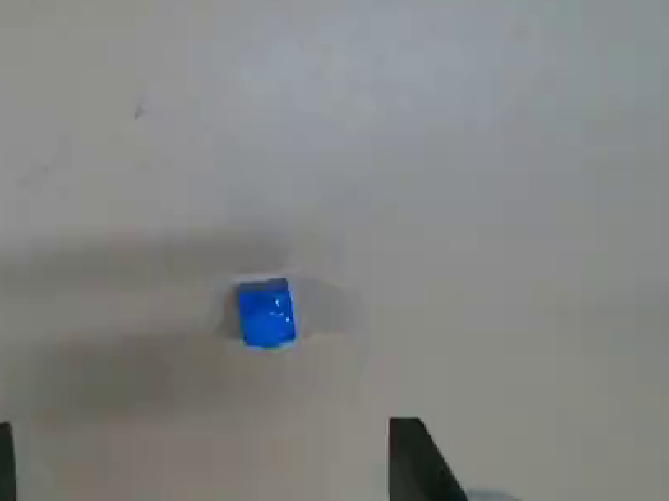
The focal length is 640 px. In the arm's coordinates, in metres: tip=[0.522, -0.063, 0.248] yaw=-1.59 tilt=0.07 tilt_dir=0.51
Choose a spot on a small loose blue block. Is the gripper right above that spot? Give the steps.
Small loose blue block: pixel (267, 314)
Where the gripper would land: (244, 268)
Error right in the image ≈ 0.014 m
Error up in the image ≈ -0.020 m
Image right, in the arm's axes = (cos(yaw), sin(yaw)) = (cos(-1.59), sin(-1.59)) = (-0.019, -1.000)
Image up, in the arm's axes = (-sin(yaw), cos(yaw)) = (1.000, -0.019)
Move = error right × image right + error up × image up = 0.014 × (-0.019, -1.000) + (-0.020) × (1.000, -0.019) = (-0.020, -0.014) m
Target = tip + move = (0.522, -0.063) + (-0.020, -0.014) = (0.502, -0.077) m
Length of the move = √((-0.020)² + (-0.014)²) = 0.024 m
Lined up (within 0.02 m)? 0.024 ≥ 0.02, so no
